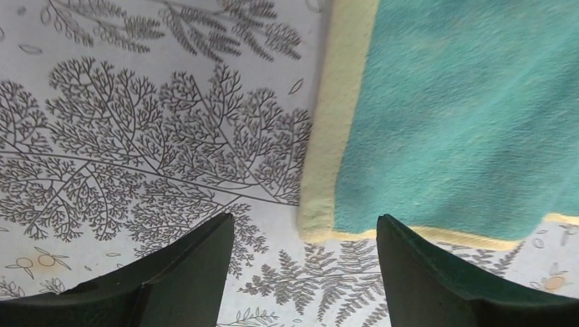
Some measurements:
> Depth order question: does point (524, 238) come after point (113, 47) going away from the camera?
Yes.
> Work out how far point (13, 67) is from the camera's viewpoint. (in m)
0.130
> What is the Euclidean distance between point (311, 52) and point (13, 67)? (in m)
0.104
> Find out if point (158, 156) is farther than 0.2 m from the camera
No.
> Guess how far point (311, 52) is from the lens. (in m)
0.137
